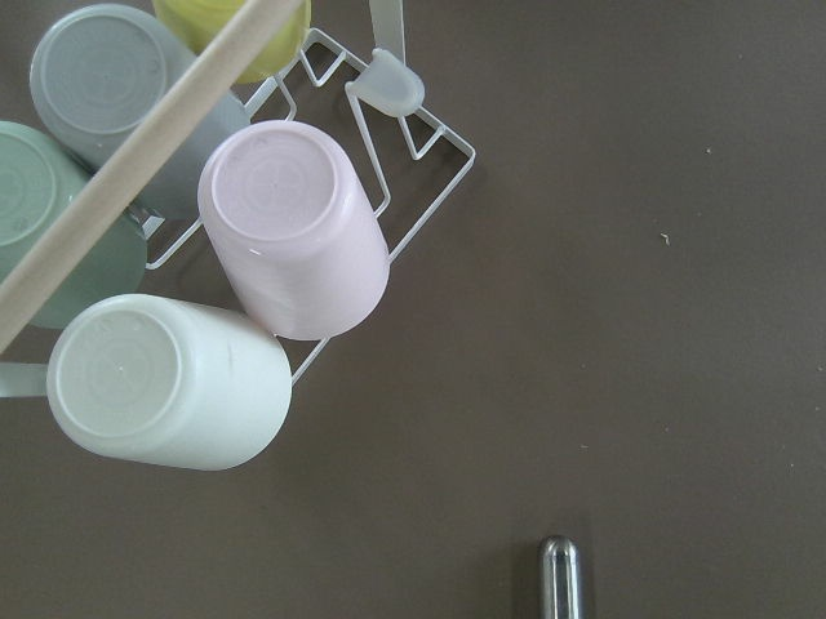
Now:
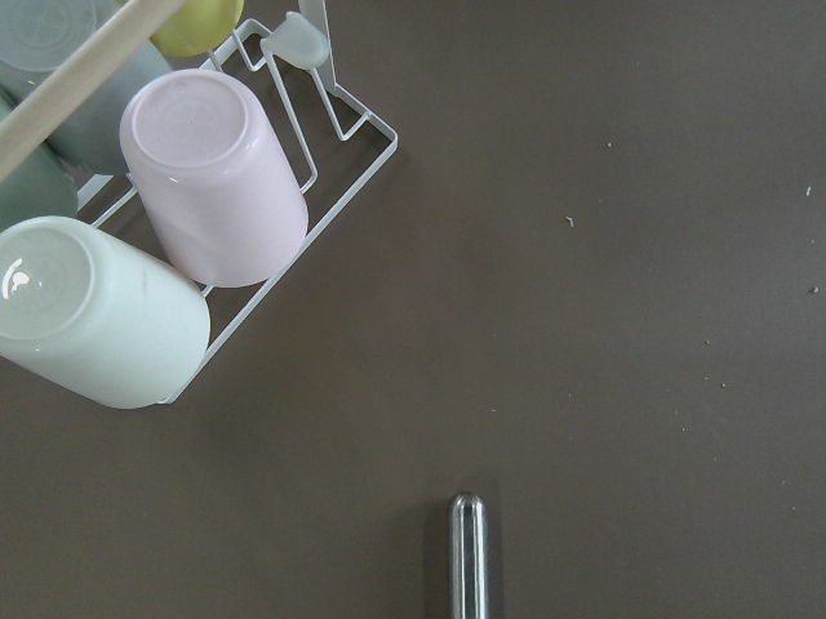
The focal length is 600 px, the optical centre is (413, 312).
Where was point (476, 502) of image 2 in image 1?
[569, 548]
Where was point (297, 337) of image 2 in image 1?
[373, 371]
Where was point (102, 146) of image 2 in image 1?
[174, 197]
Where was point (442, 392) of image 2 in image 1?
[528, 428]
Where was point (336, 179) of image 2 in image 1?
[409, 200]
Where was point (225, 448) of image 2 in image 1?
[303, 488]
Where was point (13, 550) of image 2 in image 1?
[98, 592]
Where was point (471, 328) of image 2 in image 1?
[558, 358]
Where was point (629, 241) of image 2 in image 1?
[731, 258]
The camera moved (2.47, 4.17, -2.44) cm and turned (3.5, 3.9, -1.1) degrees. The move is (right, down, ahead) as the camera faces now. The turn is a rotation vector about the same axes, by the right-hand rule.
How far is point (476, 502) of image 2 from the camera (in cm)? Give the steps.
In image 1: (569, 548)
Lens distortion: small
Corrected for the turn = (569, 548) rotated by (-3.5, -3.9, 1.1) degrees = (525, 590)
Disparity in y = 590 - 502 = 88 px
Pixels from centre = 590 - 312 = 278 px
Depth = (focal length * move down - pixels from centre * move ahead) / disparity = (600 * 4.17 - 278 * (-2.44)) / 88 = (2502 - (-678.32)) / 88 = 3180.32 / 88 = 36.1 cm
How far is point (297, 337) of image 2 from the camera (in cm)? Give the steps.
In image 1: (373, 371)
Lens distortion: small
Corrected for the turn = (373, 371) rotated by (-3.5, -3.9, 1.1) degrees = (330, 408)
Disparity in y = 408 - 337 = 71 px
Pixels from centre = 408 - 312 = 96 px
Depth = (focal length * move down - pixels from centre * move ahead) / disparity = (600 * 4.17 - 96 * (-2.44)) / 71 = (2502 - (-234.24)) / 71 = 2736.24 / 71 = 38.5 cm
